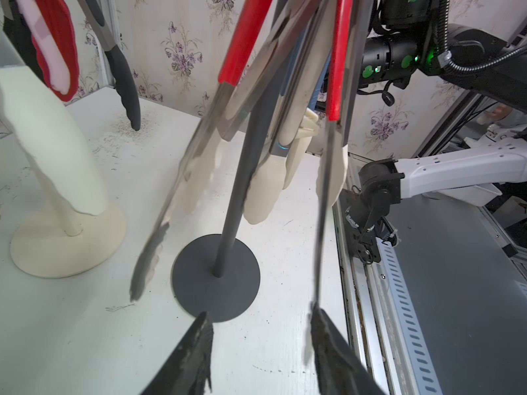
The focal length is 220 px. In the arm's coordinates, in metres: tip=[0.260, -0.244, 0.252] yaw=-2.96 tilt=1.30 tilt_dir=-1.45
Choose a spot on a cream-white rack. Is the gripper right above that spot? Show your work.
Cream-white rack: at (67, 239)
Going straight down, the gripper lands: below the picture
Error right in the picture: about -0.249 m
Error up in the picture: about 0.166 m
Picture right, in the arm's axes = (cos(yaw), sin(yaw)) = (cos(-2.96), sin(-2.96)) = (-0.984, -0.181)
Picture up, in the arm's axes = (-sin(yaw), cos(yaw)) = (0.181, -0.984)
Move = error right * picture right + error up * picture up = -0.249 * (-0.984, -0.181) + 0.166 * (0.181, -0.984) = (0.275, -0.118) m
Target = tip + move = (0.260, -0.244) + (0.275, -0.118) = (0.535, -0.362) m
Distance to move = sqrt(0.275^2 + (-0.118)^2) = 0.299 m
Lined up (within 0.02 m)? 0.299 >= 0.02, so no
